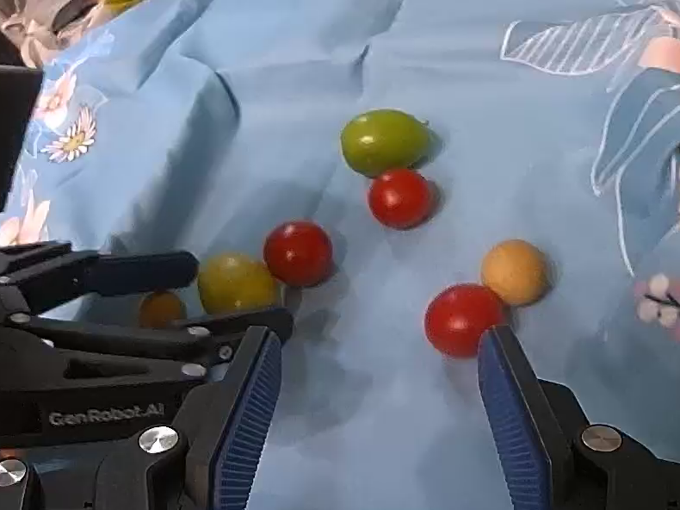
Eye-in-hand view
Prompt: Cropping away the lower part of the picture bit by bit, which of the green fruit near [379, 141] or the tomato near [298, 254] is the last to remain?
A. the tomato B. the green fruit
Response: B.

Prompt: If each half of the frame held a separate inventory, which half's inventory, left or right, would contain the blue flowered cloth near [584, 24]?
A. left B. right
Response: B.

